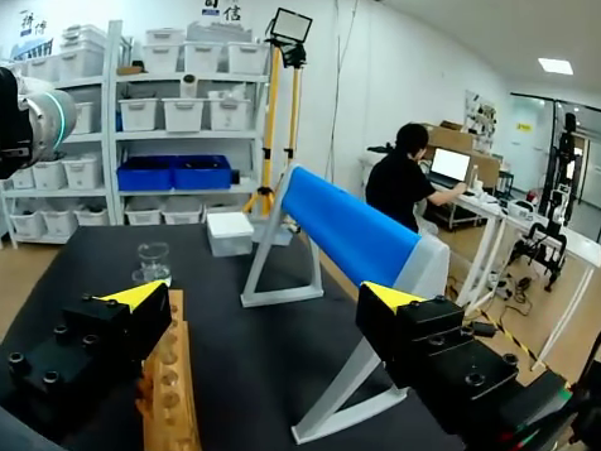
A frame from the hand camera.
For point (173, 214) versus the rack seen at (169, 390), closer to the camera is the rack seen at (169, 390).
